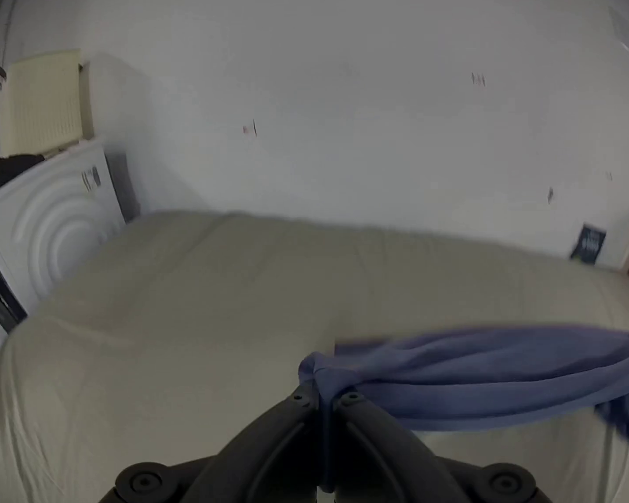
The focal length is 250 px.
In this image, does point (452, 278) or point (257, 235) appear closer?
point (452, 278)

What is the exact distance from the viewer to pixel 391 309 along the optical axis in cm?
38.7

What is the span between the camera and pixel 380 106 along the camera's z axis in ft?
1.952

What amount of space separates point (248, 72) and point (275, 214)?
477 mm

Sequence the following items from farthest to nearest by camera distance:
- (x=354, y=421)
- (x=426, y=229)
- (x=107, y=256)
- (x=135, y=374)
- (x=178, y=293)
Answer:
(x=426, y=229) → (x=107, y=256) → (x=178, y=293) → (x=135, y=374) → (x=354, y=421)

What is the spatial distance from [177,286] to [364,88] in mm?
661

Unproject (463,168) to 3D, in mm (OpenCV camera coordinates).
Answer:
(426, -251, 618)

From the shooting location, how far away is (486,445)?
0.181 m

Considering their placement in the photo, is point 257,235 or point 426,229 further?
point 426,229

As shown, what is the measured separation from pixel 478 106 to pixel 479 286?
19.44 inches

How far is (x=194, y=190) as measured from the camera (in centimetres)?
87.2

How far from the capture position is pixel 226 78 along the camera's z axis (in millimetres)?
632

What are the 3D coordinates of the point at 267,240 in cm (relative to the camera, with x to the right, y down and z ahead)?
(-11.3, -2.6, 59.1)

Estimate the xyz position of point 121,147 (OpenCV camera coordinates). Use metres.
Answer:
(-0.849, -0.475, 0.831)

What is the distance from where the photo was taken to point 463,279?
1.475ft

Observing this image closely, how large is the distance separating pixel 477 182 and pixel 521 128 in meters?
0.229

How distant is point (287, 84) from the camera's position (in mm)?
614

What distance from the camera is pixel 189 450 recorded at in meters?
0.198

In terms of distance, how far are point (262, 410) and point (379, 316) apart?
226 mm

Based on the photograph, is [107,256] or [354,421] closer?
[354,421]

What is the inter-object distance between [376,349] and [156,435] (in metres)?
0.312

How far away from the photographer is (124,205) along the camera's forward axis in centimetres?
99.7

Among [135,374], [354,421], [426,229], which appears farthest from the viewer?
[426,229]
